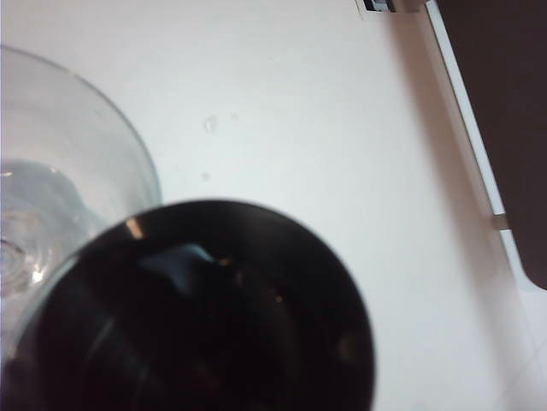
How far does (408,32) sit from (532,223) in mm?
302

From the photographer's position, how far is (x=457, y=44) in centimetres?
52.4

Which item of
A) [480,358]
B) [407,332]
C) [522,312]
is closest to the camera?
[407,332]

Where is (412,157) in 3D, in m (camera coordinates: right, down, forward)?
(0.164, -0.057, 0.478)

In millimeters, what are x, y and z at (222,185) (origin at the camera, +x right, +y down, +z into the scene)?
(-46, -16, 322)

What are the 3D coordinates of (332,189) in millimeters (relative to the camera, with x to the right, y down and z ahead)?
(55, -15, 393)

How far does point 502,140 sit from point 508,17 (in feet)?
0.488

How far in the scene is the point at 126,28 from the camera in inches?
11.90

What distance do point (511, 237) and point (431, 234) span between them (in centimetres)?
17.8

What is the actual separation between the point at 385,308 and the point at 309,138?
0.631ft

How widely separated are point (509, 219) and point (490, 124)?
0.433 ft

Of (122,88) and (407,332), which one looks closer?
(122,88)

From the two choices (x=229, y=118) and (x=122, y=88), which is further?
(x=229, y=118)

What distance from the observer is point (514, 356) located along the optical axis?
0.528 m

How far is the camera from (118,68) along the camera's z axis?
0.292 metres

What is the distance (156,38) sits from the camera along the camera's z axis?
0.315m

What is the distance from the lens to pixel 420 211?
1.537ft

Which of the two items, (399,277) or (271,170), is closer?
(271,170)

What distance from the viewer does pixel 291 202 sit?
35.9 cm

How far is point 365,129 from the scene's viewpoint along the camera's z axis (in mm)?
439

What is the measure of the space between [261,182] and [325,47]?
0.185m

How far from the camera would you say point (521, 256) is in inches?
21.06

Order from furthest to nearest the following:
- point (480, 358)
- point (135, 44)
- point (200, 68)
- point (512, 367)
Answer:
1. point (512, 367)
2. point (480, 358)
3. point (200, 68)
4. point (135, 44)
